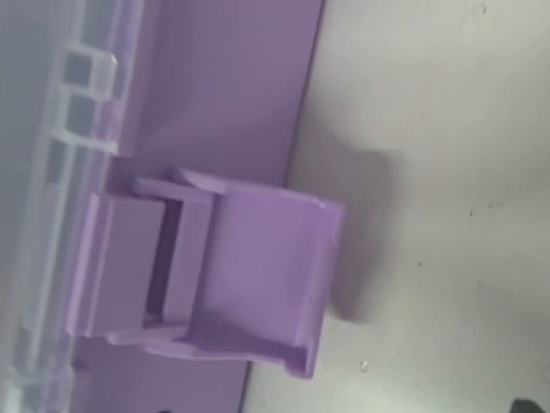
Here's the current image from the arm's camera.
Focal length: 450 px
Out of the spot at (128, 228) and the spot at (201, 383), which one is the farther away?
spot at (201, 383)

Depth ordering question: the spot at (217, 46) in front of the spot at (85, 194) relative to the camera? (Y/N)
N.

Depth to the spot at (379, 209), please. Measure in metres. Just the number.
0.139

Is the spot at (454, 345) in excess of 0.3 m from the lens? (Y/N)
N.

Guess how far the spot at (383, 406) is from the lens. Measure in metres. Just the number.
0.136

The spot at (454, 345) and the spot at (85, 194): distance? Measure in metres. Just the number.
0.100

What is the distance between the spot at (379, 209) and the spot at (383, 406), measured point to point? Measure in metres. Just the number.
0.053

